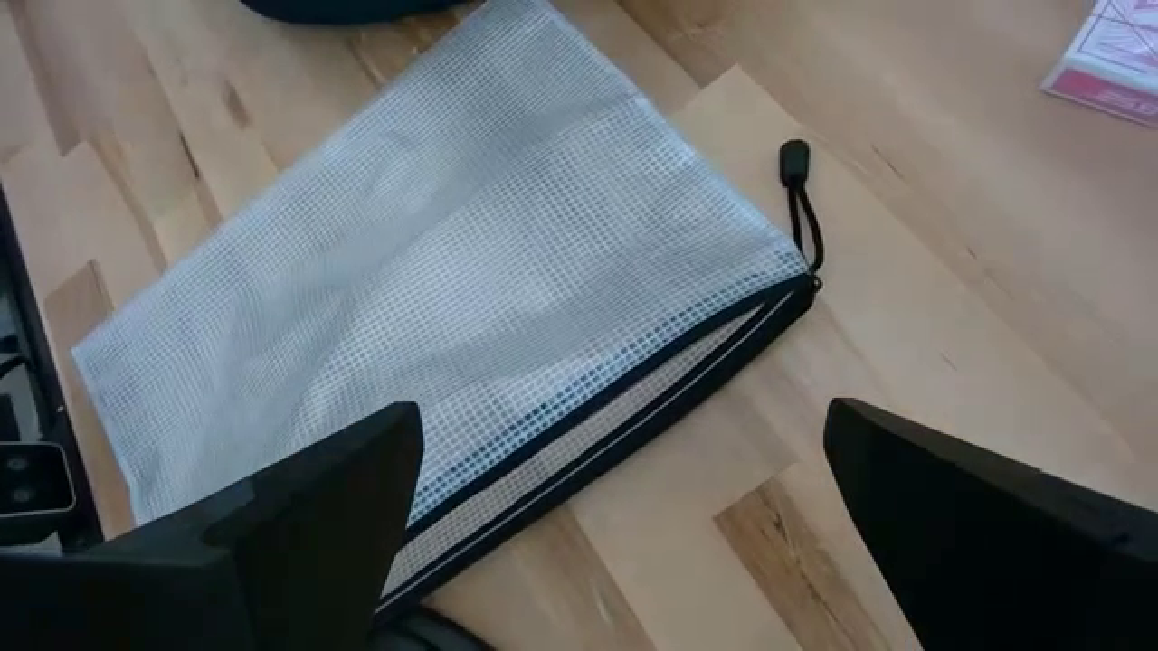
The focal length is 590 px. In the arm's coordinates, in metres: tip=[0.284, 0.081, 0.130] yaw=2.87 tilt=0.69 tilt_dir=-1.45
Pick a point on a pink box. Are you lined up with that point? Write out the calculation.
Pink box: at (1104, 75)
Where the gripper would land if lowered vertically: (705, 461)
Offset right in the image ≈ 0.151 m
Offset up in the image ≈ 0.135 m
Image right, in the arm's axes = (cos(yaw), sin(yaw)) = (cos(2.87), sin(2.87)) = (-0.963, 0.268)
Image up, in the arm's axes = (-sin(yaw), cos(yaw)) = (-0.268, -0.963)
Move = offset right × image right + offset up × image up = 0.151 × (-0.963, 0.268) + 0.135 × (-0.268, -0.963) = (-0.182, -0.090) m
New position = tip + move = (0.284, 0.081) + (-0.182, -0.090) = (0.102, -0.009) m
Length of the move = √((-0.182)² + (-0.090)²) = 0.203 m
Lined up (within 0.02 m)? 0.203 ≥ 0.02, so no
